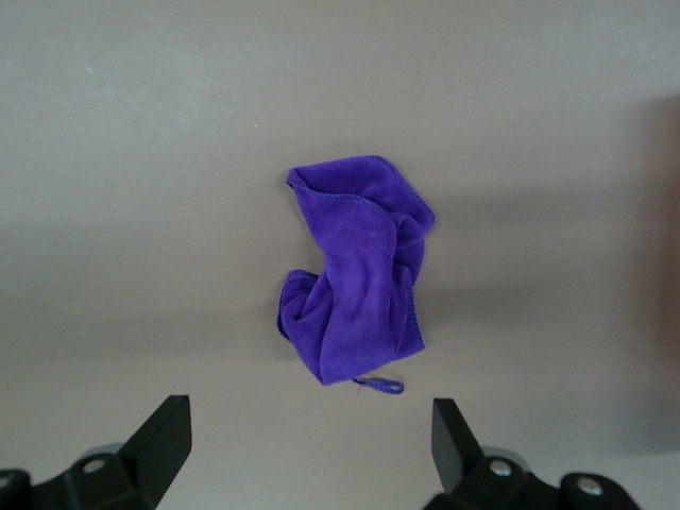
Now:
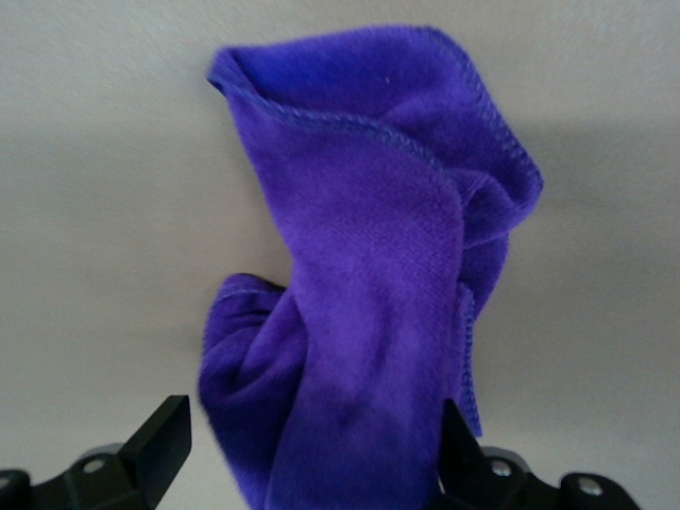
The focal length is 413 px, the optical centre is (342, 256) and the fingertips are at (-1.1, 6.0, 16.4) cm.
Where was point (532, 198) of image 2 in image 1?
[430, 223]
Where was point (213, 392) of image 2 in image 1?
[291, 321]
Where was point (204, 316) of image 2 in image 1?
[279, 292]
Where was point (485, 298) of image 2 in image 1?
[416, 273]
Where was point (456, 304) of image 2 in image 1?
[400, 273]
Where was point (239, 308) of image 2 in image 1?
[297, 285]
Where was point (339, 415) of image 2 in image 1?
[350, 317]
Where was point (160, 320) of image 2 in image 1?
[255, 297]
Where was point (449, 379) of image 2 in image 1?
[401, 308]
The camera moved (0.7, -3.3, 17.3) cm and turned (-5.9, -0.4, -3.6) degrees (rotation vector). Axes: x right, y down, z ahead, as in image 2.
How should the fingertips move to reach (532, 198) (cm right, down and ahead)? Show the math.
Same point in image 1: (430, 223)
Lens distortion: small
Without the rotation = (430, 223) rotated by (5.9, 0.4, 3.6) degrees = (437, 185)
Parallax in x = 437 - 532 = -95 px
Pixels from centre = 437 - 342 = 95 px
Depth = (focal length * move right - pixels from centre * move ahead) / parallax = (413 * 0.7 - 95 * 17.3) / (-95) = (289.1 - 1643.5) / (-95) = -1354.4 / (-95) = 14.3 cm
Right of the camera = (x - centre x) * depth / focal length = (532 - 342) * 14.3 / 413 = 6.6 cm
Down from the camera = (y - centre y) * depth / focal length = (198 - 256) * 14.3 / 413 = -2.0 cm
Offset = (right, down, depth) - fingertips = (6.6, -2.0, 14.3) - (-1.1, 6.0, 16.4) = (7.7, -8.0, -2.1) cm
Is that point where the fingertips would close? no
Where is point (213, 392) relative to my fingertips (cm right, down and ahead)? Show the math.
Same point in image 1: (291, 321)
Lens distortion: small
Without the rotation = (291, 321) rotated by (5.9, 0.4, 3.6) degrees = (292, 275)
Parallax in y = 275 - 392 = -117 px
Pixels from centre = 275 - 256 = 19 px
Depth = (focal length * move down - pixels from centre * move ahead) / parallax = (413 * (-3.3) - 19 * 17.3) / (-117) = (-1362.9 - 328.7) / (-117) = -1691.6 / (-117) = 14.5 cm
Right of the camera = (x - centre x) * depth / focal length = (213 - 342) * 14.5 / 413 = -4.5 cm
Down from the camera = (y - centre y) * depth / focal length = (392 - 256) * 14.5 / 413 = 4.8 cm
Offset = (right, down, depth) - fingertips = (-4.5, 4.8, 14.5) - (-1.1, 6.0, 16.4) = (-3.4, -1.2, -1.9) cm
Is that point where the fingertips would close? maybe
